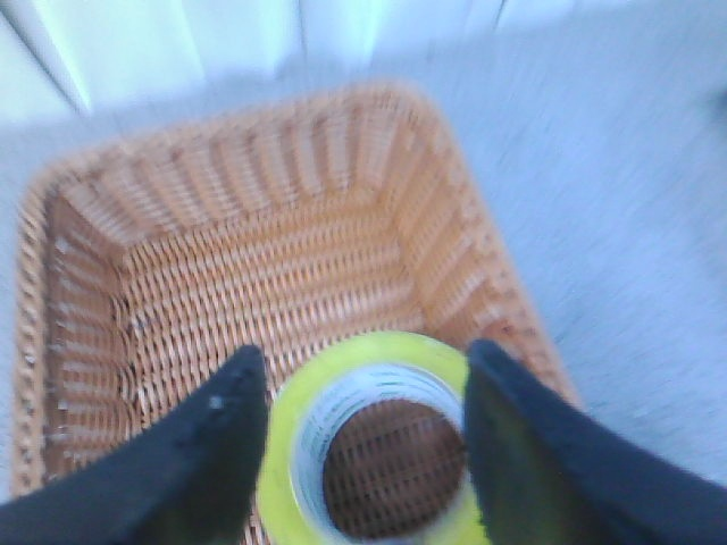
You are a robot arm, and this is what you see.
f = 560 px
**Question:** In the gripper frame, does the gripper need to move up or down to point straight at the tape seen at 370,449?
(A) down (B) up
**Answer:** (A)

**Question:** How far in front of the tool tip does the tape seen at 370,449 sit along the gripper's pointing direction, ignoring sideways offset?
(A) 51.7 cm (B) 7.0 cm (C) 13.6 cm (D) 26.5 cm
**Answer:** (C)

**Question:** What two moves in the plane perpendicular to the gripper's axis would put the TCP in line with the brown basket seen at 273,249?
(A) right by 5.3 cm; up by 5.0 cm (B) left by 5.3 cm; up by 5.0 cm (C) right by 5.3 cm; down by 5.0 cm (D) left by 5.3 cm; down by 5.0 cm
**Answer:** (D)

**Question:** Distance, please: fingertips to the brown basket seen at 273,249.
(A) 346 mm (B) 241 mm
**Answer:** (B)

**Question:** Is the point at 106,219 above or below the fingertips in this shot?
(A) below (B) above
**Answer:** (B)

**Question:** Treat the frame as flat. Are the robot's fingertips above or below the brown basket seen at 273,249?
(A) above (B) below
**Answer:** (B)

